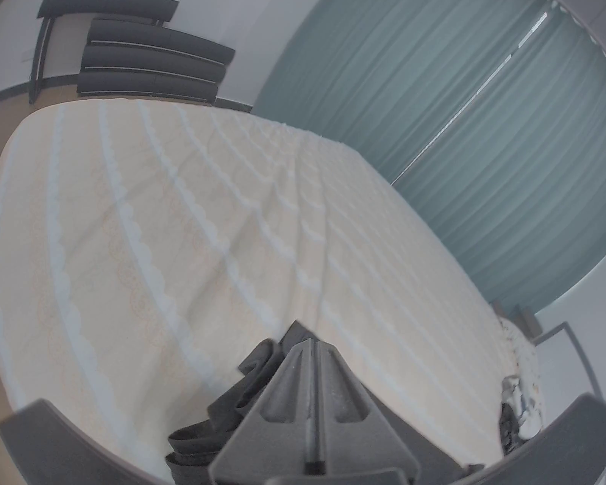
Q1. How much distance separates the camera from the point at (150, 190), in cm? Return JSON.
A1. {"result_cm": 19.4}

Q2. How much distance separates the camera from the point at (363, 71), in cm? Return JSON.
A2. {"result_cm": 120.0}

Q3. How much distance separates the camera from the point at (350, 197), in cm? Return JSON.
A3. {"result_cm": 52.1}

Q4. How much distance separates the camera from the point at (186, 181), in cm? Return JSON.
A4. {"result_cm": 23.6}

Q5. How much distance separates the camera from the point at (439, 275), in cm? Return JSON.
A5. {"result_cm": 58.4}

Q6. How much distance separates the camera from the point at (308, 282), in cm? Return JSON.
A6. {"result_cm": 24.2}

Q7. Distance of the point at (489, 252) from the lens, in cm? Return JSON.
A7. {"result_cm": 109.9}

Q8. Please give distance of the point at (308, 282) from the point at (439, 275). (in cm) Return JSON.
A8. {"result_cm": 58.0}

